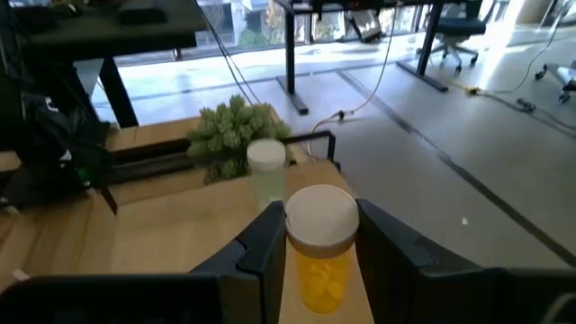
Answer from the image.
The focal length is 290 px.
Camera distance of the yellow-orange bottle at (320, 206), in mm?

Roughly 98 mm from the viewpoint.

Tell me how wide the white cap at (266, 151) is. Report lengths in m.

0.027 m wide.

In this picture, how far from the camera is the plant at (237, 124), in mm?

390 mm or so.

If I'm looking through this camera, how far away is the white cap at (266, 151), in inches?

It's roughly 8.0 in from the lens.

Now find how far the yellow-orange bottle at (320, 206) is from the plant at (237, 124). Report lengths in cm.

The distance is about 31.1 cm.

